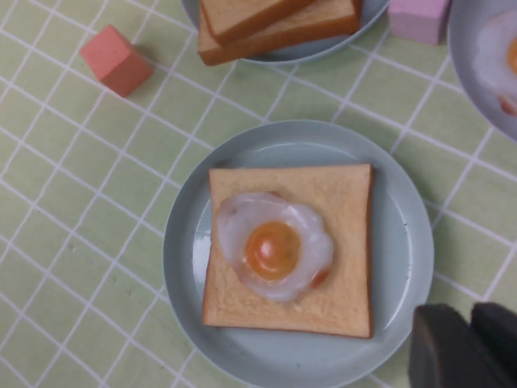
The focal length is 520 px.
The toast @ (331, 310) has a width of 11.0 cm.
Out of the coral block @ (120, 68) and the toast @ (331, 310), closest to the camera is the toast.
